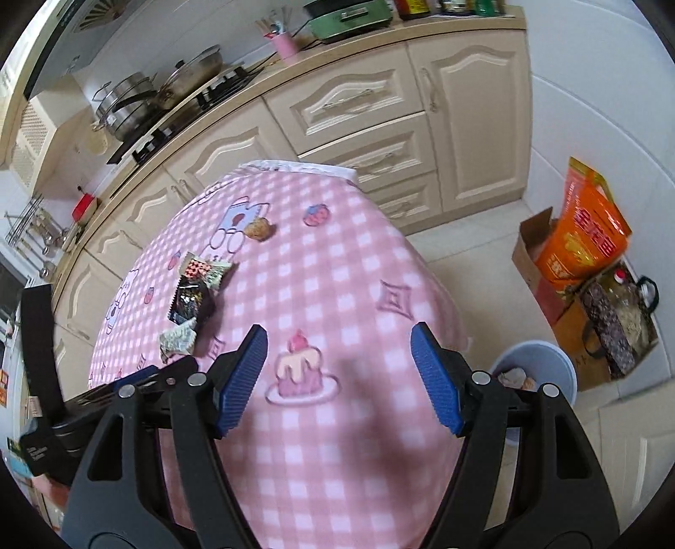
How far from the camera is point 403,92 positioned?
0.597 metres

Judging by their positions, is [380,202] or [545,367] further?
[380,202]

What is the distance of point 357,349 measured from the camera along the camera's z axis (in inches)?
6.10

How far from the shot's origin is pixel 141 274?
35.6 centimetres

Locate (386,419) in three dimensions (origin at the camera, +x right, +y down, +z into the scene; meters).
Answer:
(0.026, 0.088, 0.123)

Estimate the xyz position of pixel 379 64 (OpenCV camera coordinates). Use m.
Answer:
(0.105, -0.506, 0.530)

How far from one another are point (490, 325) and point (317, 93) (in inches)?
34.84

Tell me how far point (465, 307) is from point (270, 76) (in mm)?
931

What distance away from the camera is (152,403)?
63mm

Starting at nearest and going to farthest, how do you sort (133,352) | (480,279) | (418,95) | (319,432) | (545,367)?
(319,432) → (133,352) → (545,367) → (418,95) → (480,279)

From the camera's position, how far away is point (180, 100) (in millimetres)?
661

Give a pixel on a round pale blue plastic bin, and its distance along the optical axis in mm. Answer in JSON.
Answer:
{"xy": [548, 372], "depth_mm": 465}

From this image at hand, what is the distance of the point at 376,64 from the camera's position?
53.1 centimetres

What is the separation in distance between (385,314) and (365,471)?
9.9cm

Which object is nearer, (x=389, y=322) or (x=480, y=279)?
(x=389, y=322)

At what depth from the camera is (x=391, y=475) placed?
0.101 m

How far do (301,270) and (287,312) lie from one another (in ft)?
0.123

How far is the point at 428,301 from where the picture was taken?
0.516 feet
